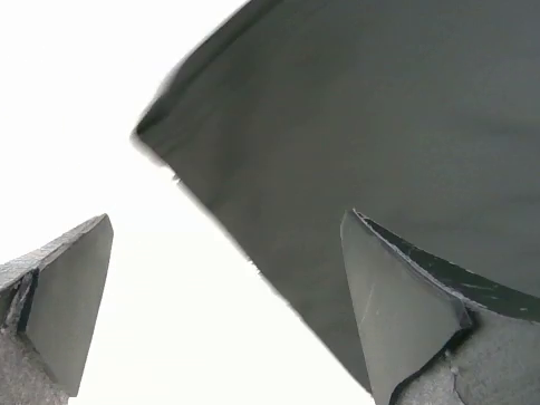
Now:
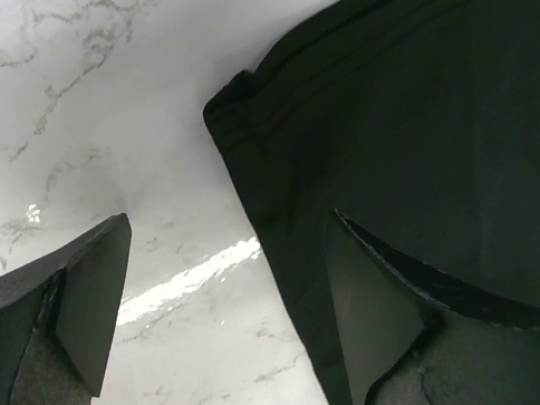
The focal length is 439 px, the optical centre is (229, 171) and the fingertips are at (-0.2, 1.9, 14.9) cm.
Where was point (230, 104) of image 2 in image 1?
[154, 124]
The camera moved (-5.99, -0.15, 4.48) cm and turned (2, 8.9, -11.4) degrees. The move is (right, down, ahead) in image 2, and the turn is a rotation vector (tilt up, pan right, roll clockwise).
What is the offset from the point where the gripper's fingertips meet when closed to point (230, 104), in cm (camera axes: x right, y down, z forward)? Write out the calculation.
Same point in image 1: (154, 124)
Lens distortion: small
Corrected for the turn = (154, 124) rotated by (-2, -8.9, 11.4) degrees = (92, 117)
Disparity in x = 92 − 230 = -138 px
Pixels from centre = 92 − 229 = -137 px
Depth = (focal length × move right − pixels from centre × move ahead) ÷ disparity = (439 × (-5.99) − (-137) × 4.48) ÷ (-138) = (-2629.61 − (-613.76)) ÷ (-138) = -2015.85 ÷ (-138) = 14.6 cm
Right of the camera = (x − centre x) × depth ÷ focal length = (230 − 229) × 14.6 ÷ 439 = 0.0 cm
Down from the camera = (y − centre y) × depth ÷ focal length = (104 − 171) × 14.6 ÷ 439 = -2.2 cm
From the fingertips = (right, down, depth) − fingertips = (0.0, -2.2, 14.6) − (-0.2, 1.9, 14.9) = (0.2, -4.1, -0.3) cm
Between the fingers? no
